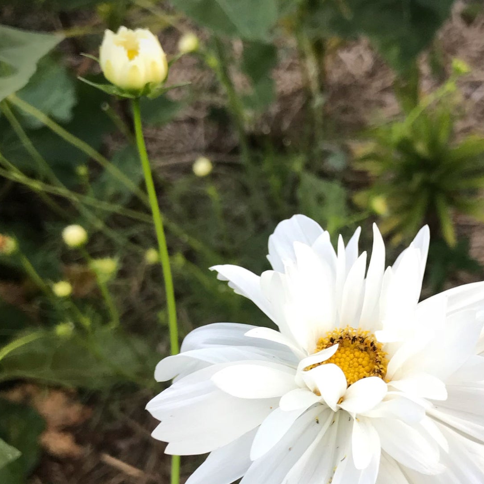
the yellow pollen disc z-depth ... 5.4 inches
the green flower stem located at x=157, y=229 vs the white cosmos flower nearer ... the white cosmos flower
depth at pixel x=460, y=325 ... 4.7 inches
